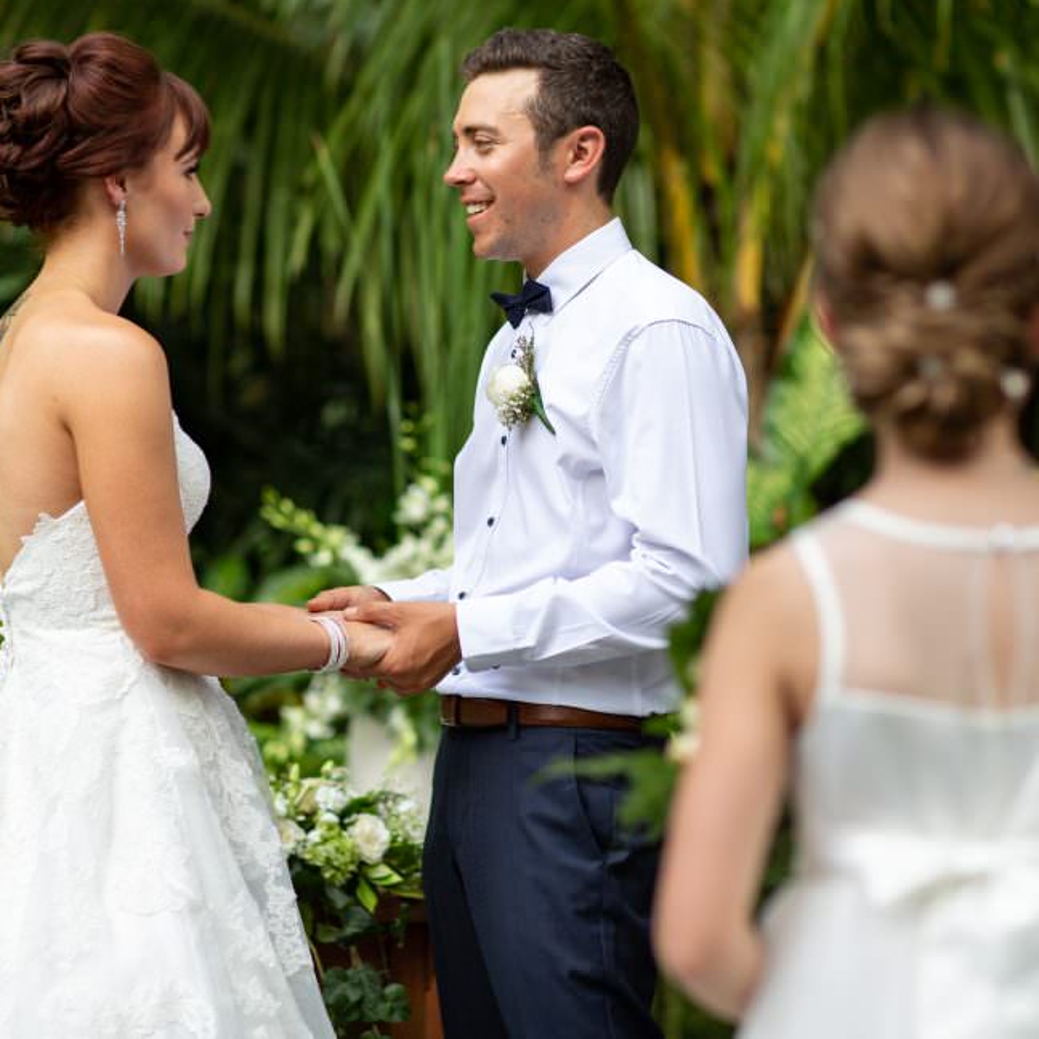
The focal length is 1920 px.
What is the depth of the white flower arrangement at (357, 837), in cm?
347.9
